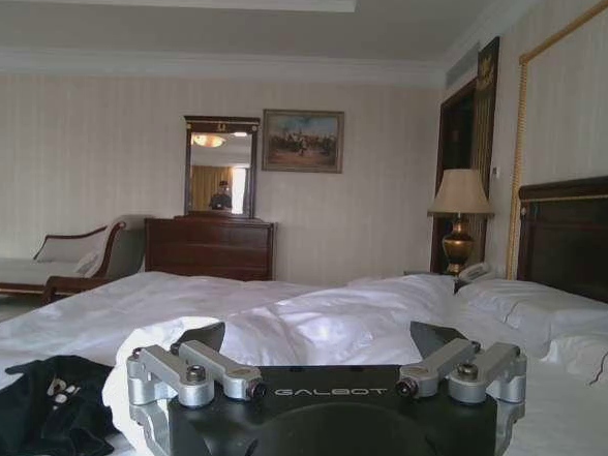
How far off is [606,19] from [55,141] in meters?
4.46

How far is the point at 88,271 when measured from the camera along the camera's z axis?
3418 millimetres

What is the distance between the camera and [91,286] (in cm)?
213.5

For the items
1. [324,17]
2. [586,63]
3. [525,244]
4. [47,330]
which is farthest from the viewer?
[324,17]

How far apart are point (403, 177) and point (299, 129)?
114.4 centimetres

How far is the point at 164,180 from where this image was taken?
4.10 m

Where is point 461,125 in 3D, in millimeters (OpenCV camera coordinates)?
(1478, -960, 3863)

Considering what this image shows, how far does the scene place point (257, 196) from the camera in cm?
410.7

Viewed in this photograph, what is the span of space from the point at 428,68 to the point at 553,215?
2511 millimetres

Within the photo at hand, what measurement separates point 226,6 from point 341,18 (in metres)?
0.88

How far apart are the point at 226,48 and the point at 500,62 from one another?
2.38 meters

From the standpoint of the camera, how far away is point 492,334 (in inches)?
59.01

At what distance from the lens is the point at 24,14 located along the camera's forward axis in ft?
10.75

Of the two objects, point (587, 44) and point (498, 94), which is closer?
point (587, 44)

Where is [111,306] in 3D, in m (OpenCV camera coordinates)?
(-0.695, 0.283, 1.443)

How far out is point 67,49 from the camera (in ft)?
13.03

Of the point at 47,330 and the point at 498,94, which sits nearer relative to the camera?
the point at 47,330

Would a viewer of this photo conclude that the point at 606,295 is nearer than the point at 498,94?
Yes

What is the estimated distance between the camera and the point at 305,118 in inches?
160.20

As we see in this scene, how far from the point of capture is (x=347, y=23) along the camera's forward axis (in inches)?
129.38

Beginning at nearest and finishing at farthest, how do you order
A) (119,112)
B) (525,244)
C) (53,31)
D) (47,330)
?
(47,330) < (525,244) < (53,31) < (119,112)

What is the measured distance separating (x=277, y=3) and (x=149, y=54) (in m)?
1.67

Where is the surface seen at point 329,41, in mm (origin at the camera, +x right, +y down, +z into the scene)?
(223, -1654, 3653)
